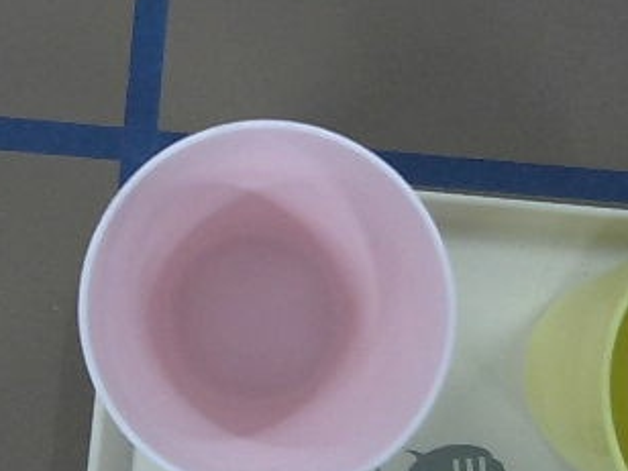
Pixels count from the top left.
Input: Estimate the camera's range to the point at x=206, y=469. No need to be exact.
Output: 8 inches
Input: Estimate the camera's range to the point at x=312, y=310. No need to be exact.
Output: 11 inches
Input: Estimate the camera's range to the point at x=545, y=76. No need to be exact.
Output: 12 inches
